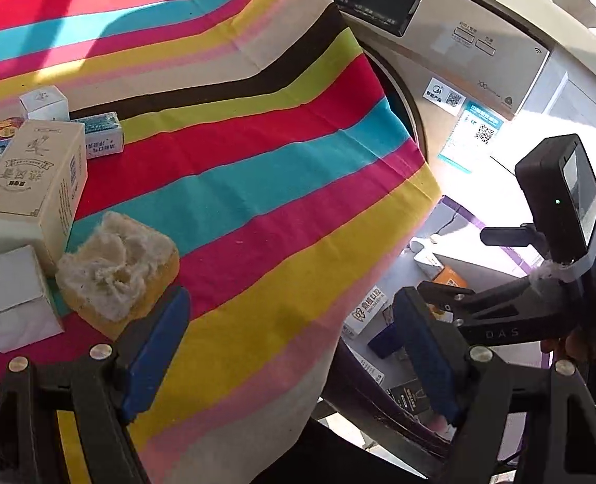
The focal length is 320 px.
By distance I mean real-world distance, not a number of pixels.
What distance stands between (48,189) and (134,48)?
0.34m

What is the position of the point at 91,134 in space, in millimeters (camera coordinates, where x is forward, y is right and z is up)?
(198, -158, 78)

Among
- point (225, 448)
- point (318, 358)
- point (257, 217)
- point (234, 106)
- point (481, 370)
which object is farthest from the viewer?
point (234, 106)

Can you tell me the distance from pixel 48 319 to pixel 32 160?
0.09 m

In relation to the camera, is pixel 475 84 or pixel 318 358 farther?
pixel 475 84

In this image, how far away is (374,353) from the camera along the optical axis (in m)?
0.35

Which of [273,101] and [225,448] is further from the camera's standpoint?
[273,101]

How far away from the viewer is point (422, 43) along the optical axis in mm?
383

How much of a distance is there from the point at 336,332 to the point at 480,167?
396 mm

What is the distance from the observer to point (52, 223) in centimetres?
13.6

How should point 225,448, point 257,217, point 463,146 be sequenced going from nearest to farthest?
1. point 225,448
2. point 257,217
3. point 463,146

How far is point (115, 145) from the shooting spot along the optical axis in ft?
0.72

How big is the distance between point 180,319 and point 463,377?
9.1 centimetres

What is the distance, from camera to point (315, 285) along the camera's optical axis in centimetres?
21.4

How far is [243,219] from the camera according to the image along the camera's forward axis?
232 millimetres

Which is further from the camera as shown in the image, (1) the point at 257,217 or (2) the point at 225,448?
(1) the point at 257,217

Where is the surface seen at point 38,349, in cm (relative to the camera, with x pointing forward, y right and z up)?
(12.2, -13.5, -6.2)

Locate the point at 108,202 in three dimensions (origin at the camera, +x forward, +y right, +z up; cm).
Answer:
(19.8, -13.4, 2.5)

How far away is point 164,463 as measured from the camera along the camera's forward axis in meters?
0.12

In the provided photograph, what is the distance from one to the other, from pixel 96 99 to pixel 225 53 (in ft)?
0.72

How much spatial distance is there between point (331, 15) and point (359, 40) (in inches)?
3.09

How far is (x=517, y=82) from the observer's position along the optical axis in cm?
34.5

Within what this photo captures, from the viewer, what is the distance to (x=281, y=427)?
175 millimetres
